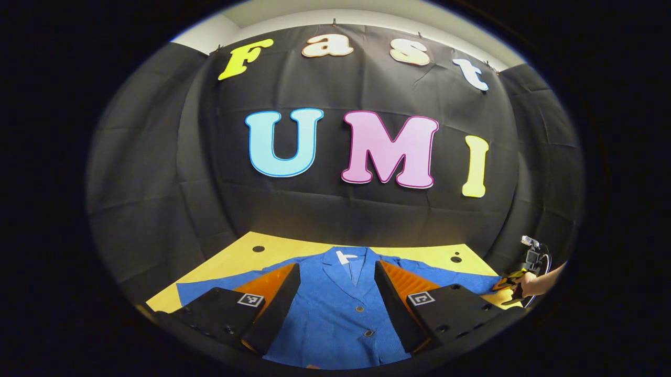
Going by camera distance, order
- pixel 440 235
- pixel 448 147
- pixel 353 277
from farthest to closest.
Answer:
pixel 440 235, pixel 448 147, pixel 353 277

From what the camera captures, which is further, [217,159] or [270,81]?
[217,159]

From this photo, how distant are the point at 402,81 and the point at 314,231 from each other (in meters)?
0.803

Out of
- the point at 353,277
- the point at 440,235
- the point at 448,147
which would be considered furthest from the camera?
the point at 440,235

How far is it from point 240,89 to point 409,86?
73.2 cm

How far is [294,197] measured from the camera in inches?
26.70

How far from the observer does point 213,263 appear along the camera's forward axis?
44.1 cm

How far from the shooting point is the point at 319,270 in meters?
0.468

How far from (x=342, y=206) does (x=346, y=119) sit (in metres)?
0.379

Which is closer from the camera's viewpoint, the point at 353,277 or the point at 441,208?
the point at 353,277

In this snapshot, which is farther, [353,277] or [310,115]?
[310,115]

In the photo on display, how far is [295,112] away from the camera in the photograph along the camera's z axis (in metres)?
0.556

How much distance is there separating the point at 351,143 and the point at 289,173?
0.272 meters

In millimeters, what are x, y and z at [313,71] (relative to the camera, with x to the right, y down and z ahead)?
(-90, -547, 493)

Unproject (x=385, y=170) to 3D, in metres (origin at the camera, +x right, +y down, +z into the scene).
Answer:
(0.180, -0.095, 0.588)

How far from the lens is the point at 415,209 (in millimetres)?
616

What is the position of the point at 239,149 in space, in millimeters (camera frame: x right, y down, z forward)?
(-433, -224, 638)

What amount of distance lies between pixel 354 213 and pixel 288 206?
28.2 cm

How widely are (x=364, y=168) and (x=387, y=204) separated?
190 millimetres

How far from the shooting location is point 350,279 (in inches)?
16.72

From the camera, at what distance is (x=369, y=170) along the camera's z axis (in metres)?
0.599

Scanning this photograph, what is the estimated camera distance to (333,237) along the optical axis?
2.361ft

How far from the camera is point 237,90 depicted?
0.541m
